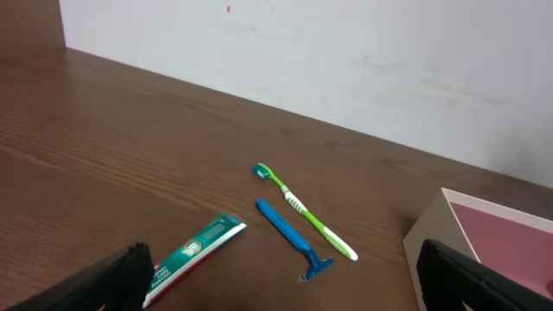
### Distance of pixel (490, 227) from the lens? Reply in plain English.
In camera coordinates, pixel (490, 227) has a depth of 321 millimeters.

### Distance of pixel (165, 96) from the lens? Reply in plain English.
In camera coordinates, pixel (165, 96) has a depth of 541 millimeters.

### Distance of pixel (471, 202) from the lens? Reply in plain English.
In camera coordinates, pixel (471, 202) has a depth of 314 millimeters.

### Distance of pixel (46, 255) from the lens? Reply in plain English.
In camera coordinates, pixel (46, 255) has a depth of 239 millimeters.

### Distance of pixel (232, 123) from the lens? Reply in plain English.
In camera coordinates, pixel (232, 123) has a depth of 513 millimeters.

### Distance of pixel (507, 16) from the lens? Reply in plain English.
In camera coordinates, pixel (507, 16) has a depth of 469 millimeters.

